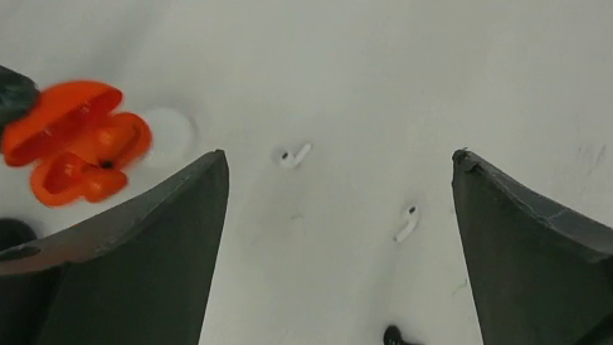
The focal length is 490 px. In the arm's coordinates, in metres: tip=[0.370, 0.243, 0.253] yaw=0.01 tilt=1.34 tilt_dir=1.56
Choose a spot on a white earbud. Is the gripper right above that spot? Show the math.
White earbud: at (409, 215)
Where the gripper would land: (307, 269)
Error right in the picture ≈ 0.079 m
Error up in the picture ≈ 0.042 m
Picture right, in the arm's axes = (cos(yaw), sin(yaw)) = (cos(0.01), sin(0.01)) = (1.000, 0.010)
Picture up, in the arm's axes = (-sin(yaw), cos(yaw)) = (-0.010, 1.000)
Move = error right × picture right + error up × picture up = 0.079 × (1.000, 0.010) + 0.042 × (-0.010, 1.000) = (0.079, 0.043) m
Target = tip + move = (0.370, 0.243) + (0.079, 0.043) = (0.449, 0.286) m
Distance to move = √(0.079² + 0.043²) = 0.090 m
Lined up (within 0.02 m)? 0.090 ≥ 0.02, so no
